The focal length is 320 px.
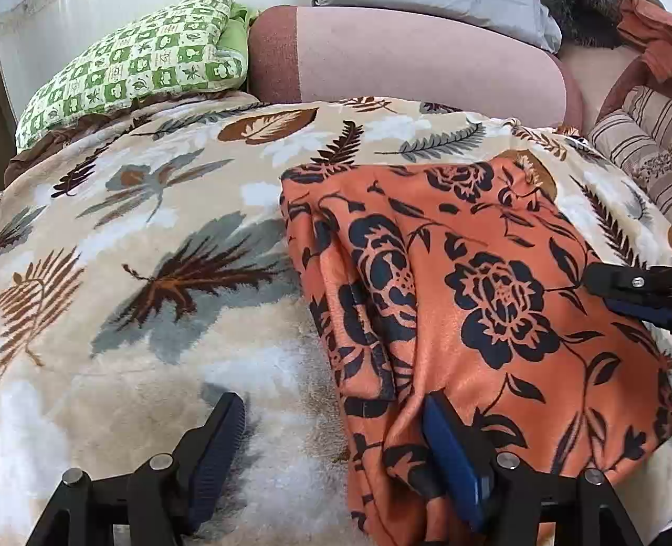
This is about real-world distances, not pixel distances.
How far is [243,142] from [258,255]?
9.13 inches

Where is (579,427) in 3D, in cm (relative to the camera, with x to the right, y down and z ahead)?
(10.0, 5.8, 9.1)

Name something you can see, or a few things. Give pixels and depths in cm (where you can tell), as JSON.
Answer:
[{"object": "leaf-patterned blanket", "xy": [132, 279], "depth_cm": 21.4}, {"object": "pink bolster", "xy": [410, 59], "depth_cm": 52.3}, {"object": "green checked pillow", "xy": [137, 69], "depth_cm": 39.3}, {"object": "striped cushion", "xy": [668, 153]}]

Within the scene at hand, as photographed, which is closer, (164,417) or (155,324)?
(164,417)

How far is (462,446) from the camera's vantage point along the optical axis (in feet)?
0.244

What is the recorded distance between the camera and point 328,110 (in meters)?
0.478

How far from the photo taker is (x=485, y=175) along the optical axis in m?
0.239

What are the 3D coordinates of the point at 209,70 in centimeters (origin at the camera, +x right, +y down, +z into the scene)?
(-20.2, -34.2, 42.5)

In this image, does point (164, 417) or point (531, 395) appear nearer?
point (531, 395)

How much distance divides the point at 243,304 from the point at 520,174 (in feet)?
0.835

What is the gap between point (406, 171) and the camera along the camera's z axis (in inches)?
8.98

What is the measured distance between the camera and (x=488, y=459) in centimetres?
6.8

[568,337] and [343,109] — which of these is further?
[343,109]

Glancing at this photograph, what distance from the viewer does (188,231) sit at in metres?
0.258

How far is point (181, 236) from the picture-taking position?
25.3 centimetres

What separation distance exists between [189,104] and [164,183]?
0.812 ft

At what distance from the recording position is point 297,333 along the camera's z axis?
18.6 cm

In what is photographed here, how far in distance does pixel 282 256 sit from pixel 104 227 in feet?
0.644
